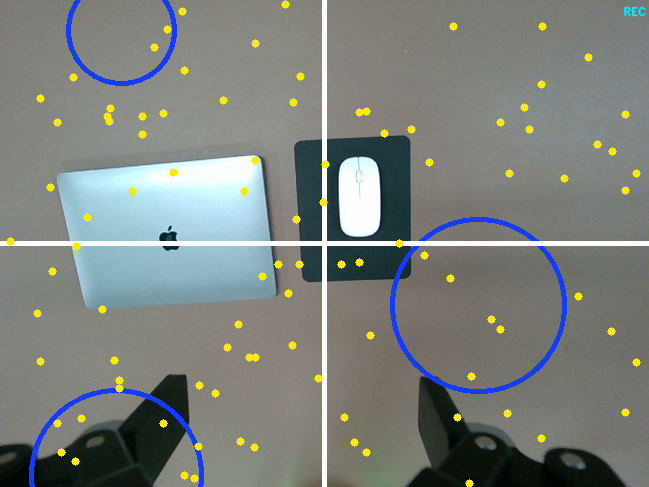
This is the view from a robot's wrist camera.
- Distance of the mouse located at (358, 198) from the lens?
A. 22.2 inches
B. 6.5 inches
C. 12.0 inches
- A
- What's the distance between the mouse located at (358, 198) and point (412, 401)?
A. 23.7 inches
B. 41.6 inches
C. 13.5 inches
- C
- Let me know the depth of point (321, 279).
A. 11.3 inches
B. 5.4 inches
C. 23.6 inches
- C
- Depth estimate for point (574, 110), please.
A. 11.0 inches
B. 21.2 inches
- B
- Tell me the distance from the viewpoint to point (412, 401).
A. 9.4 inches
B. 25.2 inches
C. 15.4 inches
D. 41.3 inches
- B
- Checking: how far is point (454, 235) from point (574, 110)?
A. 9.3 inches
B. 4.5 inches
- A
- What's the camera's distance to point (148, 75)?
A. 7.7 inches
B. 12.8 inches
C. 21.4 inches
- C
